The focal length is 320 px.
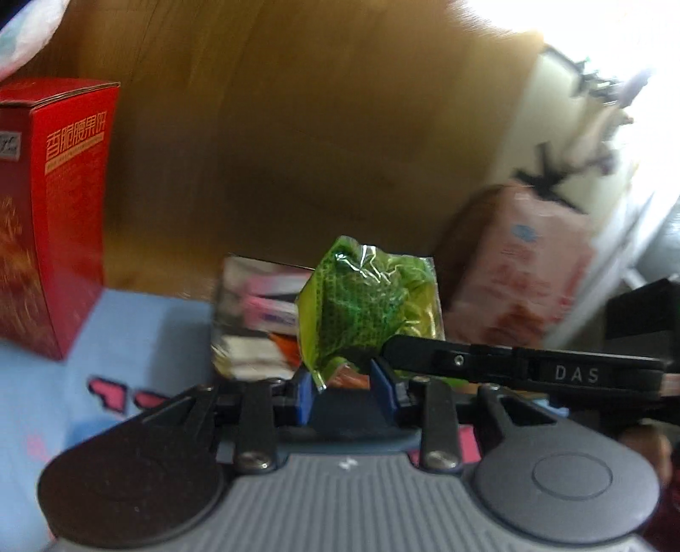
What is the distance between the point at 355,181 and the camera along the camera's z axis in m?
0.286

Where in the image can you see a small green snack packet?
(366, 301)

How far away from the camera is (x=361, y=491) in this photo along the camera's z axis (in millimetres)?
51

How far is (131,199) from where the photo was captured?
235 mm

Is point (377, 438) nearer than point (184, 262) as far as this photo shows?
Yes

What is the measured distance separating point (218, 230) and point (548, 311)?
16.40 inches

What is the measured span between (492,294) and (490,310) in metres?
0.022

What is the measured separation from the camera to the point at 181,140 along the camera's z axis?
21.7cm

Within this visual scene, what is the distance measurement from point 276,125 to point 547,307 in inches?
15.36

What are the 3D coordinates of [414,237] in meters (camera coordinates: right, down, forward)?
(0.077, -0.063, 0.360)

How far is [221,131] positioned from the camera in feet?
0.730

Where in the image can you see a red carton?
[55, 212]

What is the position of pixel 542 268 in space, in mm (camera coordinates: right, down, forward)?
(244, -29, 345)

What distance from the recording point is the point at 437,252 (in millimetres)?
390

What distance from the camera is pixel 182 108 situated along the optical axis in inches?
7.80

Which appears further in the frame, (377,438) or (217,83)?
(377,438)

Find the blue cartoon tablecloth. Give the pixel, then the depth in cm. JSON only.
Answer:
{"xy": [127, 348], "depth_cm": 21.1}

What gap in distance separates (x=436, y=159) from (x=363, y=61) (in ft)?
0.394

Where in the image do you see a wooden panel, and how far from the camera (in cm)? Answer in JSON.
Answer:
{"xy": [297, 126], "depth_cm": 23.6}

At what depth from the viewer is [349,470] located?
57 millimetres

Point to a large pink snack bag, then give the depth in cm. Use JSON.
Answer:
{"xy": [523, 272], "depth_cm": 34.1}

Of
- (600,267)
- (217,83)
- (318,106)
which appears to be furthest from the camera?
(600,267)
